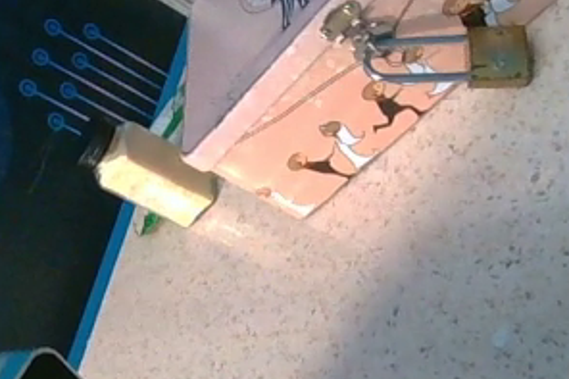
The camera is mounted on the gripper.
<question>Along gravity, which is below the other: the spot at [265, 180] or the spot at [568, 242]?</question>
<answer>The spot at [568, 242]</answer>
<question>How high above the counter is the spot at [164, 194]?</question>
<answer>38 mm</answer>
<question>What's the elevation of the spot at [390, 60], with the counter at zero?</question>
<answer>42 mm</answer>
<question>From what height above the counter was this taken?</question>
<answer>233 mm</answer>
